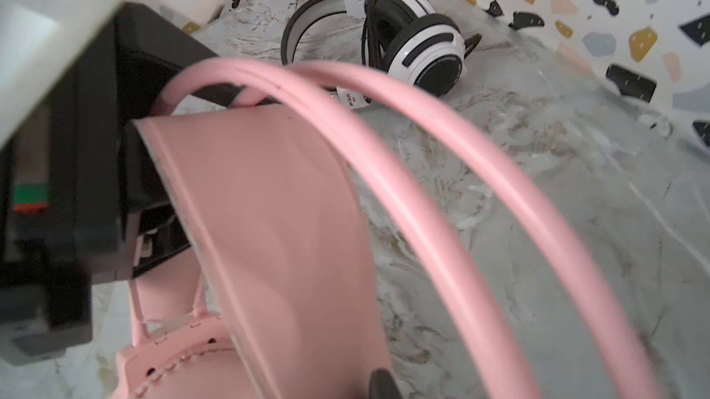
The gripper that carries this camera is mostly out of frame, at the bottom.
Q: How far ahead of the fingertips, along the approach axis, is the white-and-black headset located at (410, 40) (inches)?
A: 15.1 inches
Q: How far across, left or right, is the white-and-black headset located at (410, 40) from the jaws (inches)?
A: right by 3.6 inches
